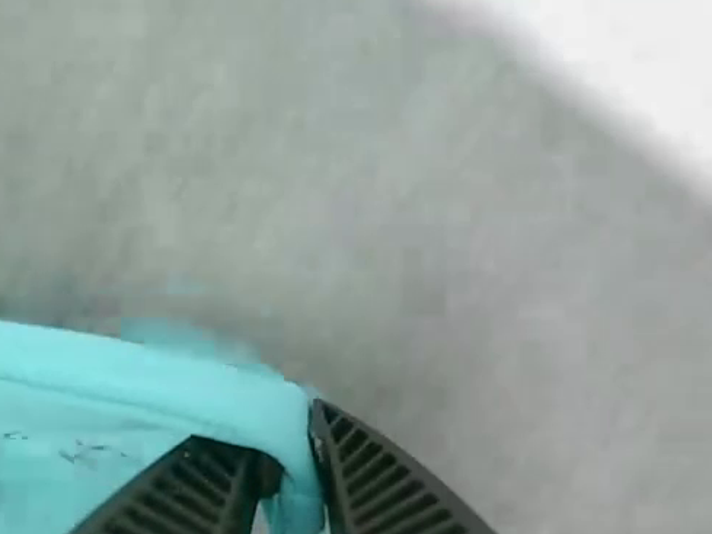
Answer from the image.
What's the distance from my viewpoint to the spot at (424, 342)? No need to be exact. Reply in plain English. 10 inches or so.
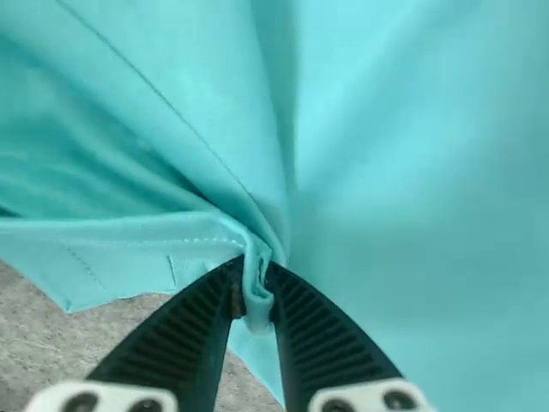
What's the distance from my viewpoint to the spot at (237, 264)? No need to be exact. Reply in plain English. 5 inches or so.
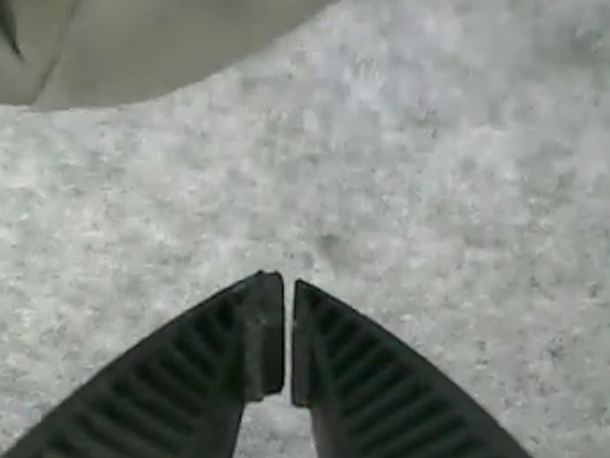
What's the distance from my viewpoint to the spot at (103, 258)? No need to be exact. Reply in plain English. 8 inches or so.
